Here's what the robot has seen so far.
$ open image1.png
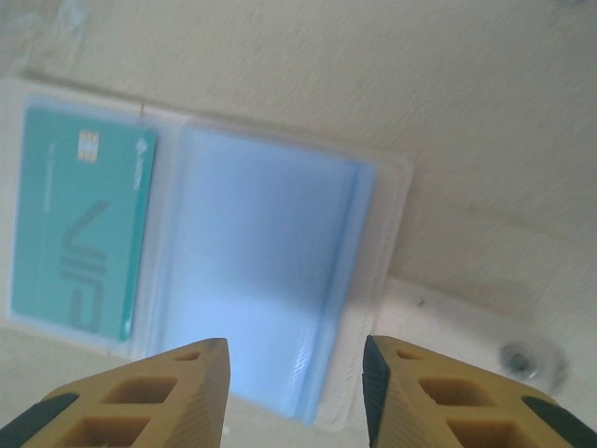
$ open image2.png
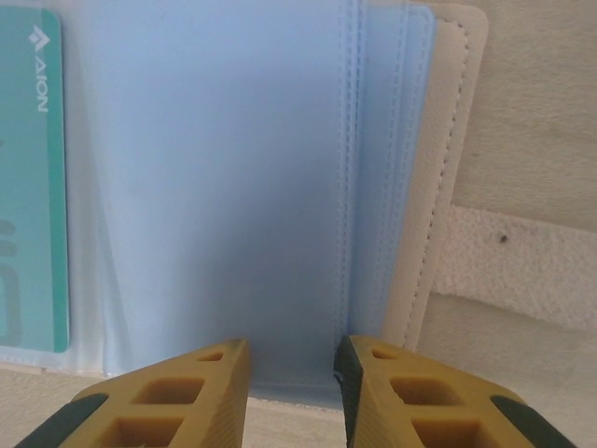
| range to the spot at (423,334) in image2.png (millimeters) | 96 |
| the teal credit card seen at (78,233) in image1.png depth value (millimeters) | 149 |
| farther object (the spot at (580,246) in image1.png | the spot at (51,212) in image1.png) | spot at (51,212) in image1.png |
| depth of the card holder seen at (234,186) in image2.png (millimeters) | 91 |
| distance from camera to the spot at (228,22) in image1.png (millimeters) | 131 |
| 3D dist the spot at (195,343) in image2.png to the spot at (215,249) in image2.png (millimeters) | 28 |
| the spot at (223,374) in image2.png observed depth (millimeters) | 72 |
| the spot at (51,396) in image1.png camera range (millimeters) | 64 |
